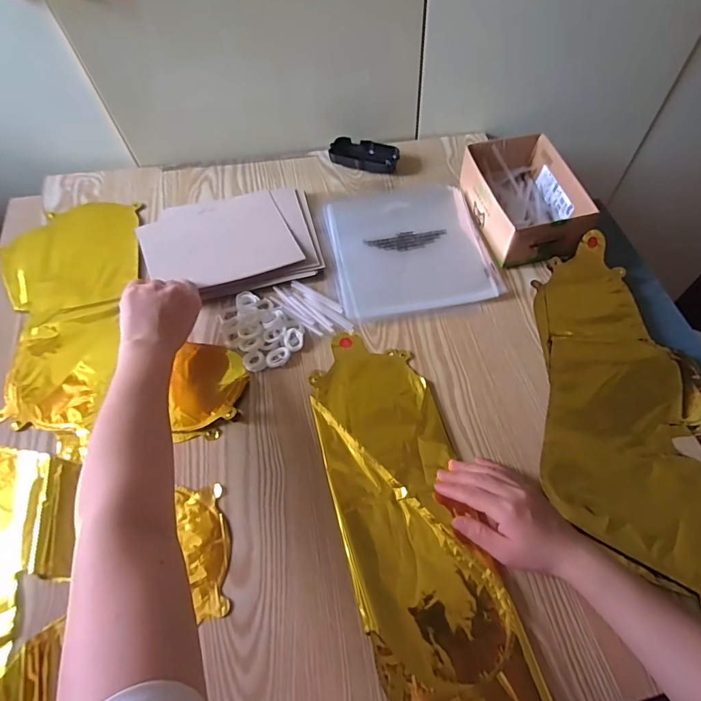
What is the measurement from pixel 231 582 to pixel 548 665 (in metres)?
0.297

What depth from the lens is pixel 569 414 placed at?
18.20 inches

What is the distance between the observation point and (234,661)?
367 millimetres

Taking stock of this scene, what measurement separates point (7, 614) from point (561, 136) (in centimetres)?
109.8

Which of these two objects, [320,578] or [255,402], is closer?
[320,578]

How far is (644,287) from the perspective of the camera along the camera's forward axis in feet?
1.857

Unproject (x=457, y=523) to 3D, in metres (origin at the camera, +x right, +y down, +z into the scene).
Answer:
(0.103, 0.166, 0.386)

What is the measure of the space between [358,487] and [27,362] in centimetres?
42.1

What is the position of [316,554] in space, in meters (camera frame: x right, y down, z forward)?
(-0.031, 0.199, 0.406)

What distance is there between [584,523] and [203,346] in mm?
475

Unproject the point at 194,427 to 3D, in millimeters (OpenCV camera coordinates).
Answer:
(-169, 87, 486)

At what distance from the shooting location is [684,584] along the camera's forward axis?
36.3cm

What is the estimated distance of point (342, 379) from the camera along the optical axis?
0.508 metres

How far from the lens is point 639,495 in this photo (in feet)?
1.344

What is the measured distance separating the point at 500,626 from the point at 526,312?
367mm

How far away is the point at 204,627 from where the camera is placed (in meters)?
0.386

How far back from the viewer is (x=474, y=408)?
0.479 metres

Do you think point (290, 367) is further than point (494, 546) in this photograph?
Yes

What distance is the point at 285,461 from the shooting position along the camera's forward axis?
0.460 meters

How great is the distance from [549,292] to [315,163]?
0.438 metres

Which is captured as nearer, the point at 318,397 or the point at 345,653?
the point at 345,653
